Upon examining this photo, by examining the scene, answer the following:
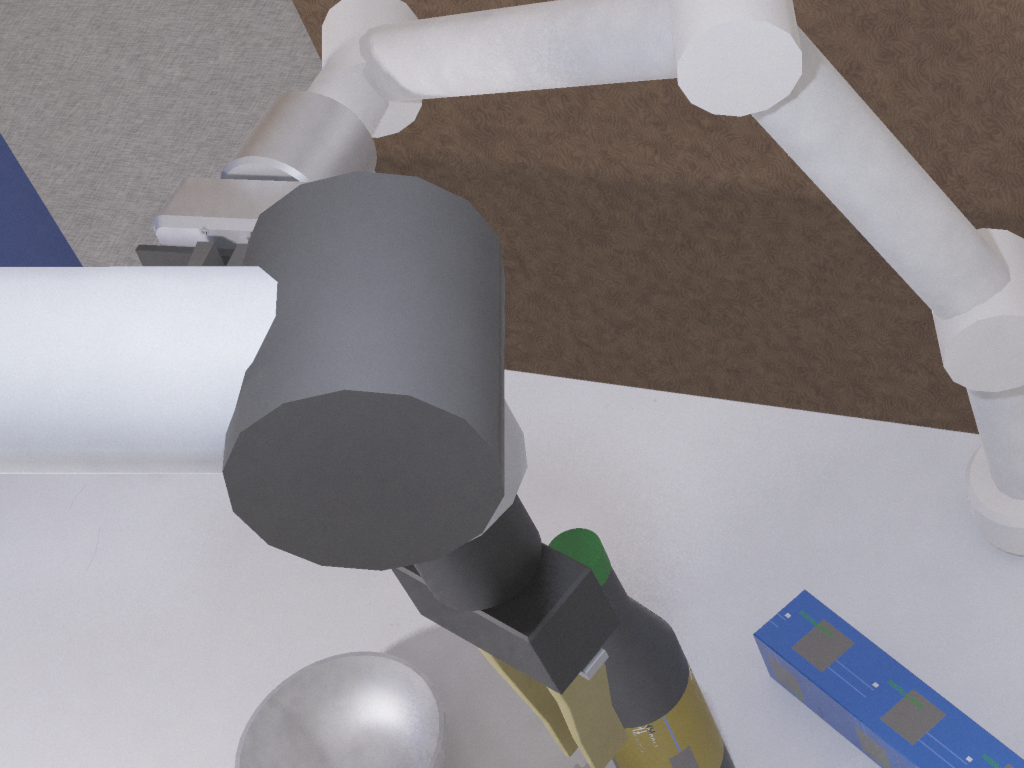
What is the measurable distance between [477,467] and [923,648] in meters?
0.604

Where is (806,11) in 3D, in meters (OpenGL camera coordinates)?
(0.210, 0.266, -1.911)

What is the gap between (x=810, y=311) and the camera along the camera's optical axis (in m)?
2.188

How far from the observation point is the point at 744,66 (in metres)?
1.270

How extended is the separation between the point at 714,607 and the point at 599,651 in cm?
46.5

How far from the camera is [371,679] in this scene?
5.264 ft

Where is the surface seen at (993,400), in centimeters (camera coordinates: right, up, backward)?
(26.4, -0.9, -147.0)

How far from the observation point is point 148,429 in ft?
3.304

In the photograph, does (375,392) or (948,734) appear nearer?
(375,392)

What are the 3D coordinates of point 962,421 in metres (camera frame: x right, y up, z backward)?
(0.374, -0.031, -2.222)

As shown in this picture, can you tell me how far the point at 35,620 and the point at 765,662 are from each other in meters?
0.509

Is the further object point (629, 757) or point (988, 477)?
point (988, 477)

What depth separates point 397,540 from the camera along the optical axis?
1025mm

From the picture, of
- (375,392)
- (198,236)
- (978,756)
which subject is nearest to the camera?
(375,392)

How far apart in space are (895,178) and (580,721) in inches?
13.45

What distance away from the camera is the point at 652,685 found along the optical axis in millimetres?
1395

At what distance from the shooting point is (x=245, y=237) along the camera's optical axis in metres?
1.502

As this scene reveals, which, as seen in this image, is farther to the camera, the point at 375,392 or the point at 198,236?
the point at 198,236

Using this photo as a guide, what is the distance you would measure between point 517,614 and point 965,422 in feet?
3.856

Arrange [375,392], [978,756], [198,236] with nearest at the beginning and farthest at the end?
1. [375,392]
2. [978,756]
3. [198,236]

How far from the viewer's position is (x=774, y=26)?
125.3 centimetres

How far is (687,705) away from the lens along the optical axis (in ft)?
4.671

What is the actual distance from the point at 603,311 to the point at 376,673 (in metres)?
0.762
